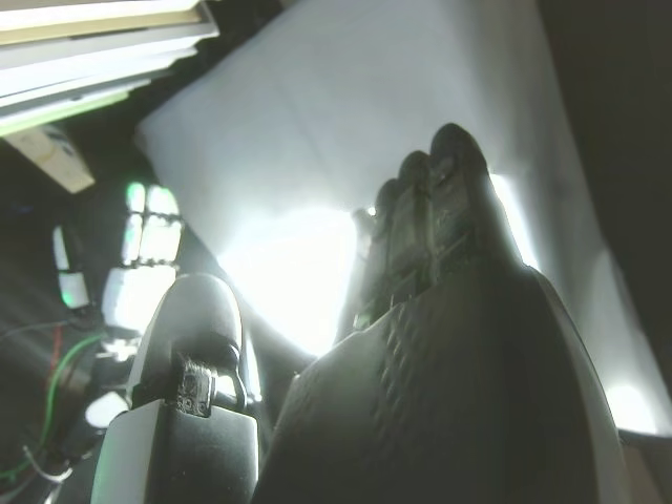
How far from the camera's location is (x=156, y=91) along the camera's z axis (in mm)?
431
